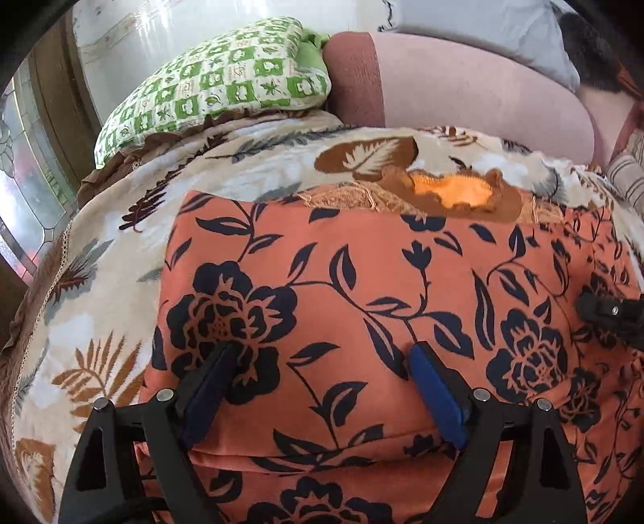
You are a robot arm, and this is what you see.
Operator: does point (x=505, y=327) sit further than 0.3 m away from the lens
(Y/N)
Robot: N.
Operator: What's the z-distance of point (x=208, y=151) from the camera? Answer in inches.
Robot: Approximately 11.5 in.
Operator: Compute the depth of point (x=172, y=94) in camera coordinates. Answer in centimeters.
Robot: Estimated at 26.3 cm.
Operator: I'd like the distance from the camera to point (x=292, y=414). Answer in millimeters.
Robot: 94 mm, roughly.
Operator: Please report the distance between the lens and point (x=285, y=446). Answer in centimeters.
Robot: It's 8.5 cm away.
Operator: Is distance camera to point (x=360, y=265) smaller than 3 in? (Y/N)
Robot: N.
